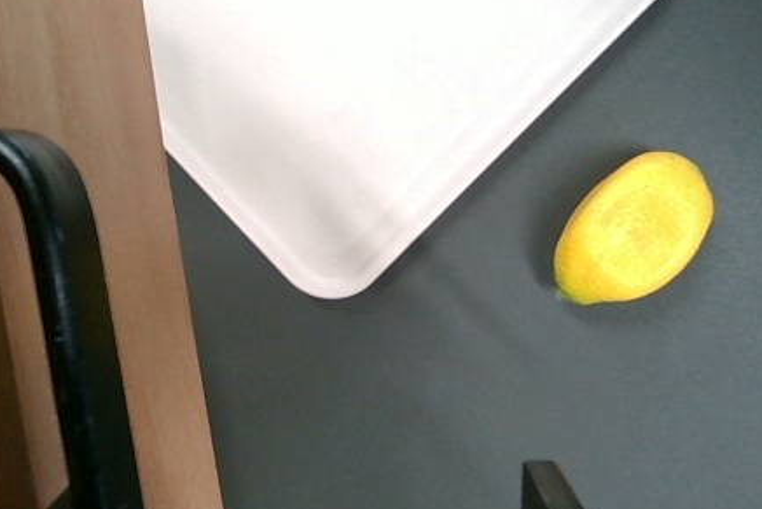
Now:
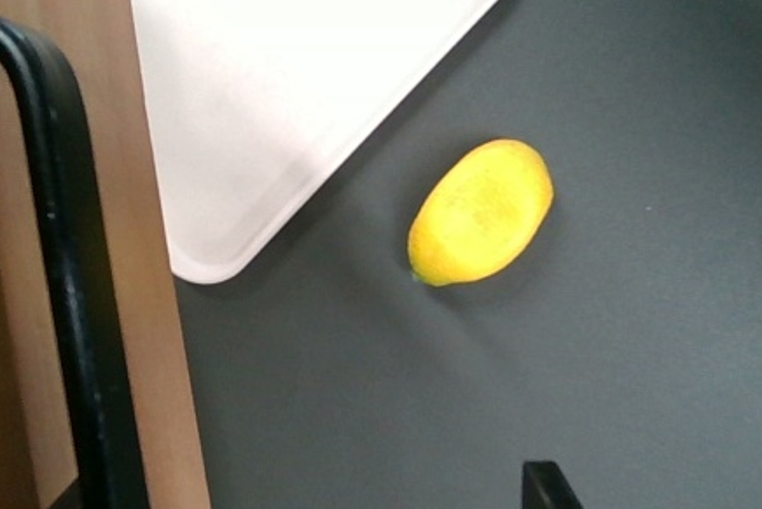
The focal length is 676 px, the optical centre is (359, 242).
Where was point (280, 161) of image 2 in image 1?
[410, 173]
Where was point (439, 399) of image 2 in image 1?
[577, 419]
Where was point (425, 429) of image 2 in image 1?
[561, 450]
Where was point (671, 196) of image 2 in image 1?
out of view
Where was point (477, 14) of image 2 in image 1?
[626, 18]
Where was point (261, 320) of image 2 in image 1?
[387, 337]
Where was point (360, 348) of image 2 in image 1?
[493, 366]
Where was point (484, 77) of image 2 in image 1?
[632, 84]
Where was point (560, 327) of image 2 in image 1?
[709, 347]
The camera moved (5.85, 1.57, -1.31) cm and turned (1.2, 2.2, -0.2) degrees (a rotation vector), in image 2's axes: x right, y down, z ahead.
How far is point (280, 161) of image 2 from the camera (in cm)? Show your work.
In image 1: (410, 173)
Lens distortion: small
Corrected for the turn = (410, 173) rotated by (-1.2, -2.2, 0.2) degrees = (384, 188)
Parallax in x = 384 - 280 = 104 px
Pixels from centre = 384 - 359 = 25 px
Depth = (focal length * move right - pixels from centre * move ahead) / parallax = (676 * 5.85 - 25 * (-1.31)) / 104 = (3954.6 - (-32.75)) / 104 = 3987.35 / 104 = 38.3 cm
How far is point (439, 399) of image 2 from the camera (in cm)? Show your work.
In image 1: (577, 419)
Lens distortion: small
Corrected for the turn = (577, 419) rotated by (-1.2, -2.2, 0.2) degrees = (549, 433)
Parallax in x = 549 - 439 = 110 px
Pixels from centre = 549 - 359 = 190 px
Depth = (focal length * move right - pixels from centre * move ahead) / parallax = (676 * 5.85 - 190 * (-1.31)) / 110 = (3954.6 - (-248.9)) / 110 = 4203.5 / 110 = 38.2 cm
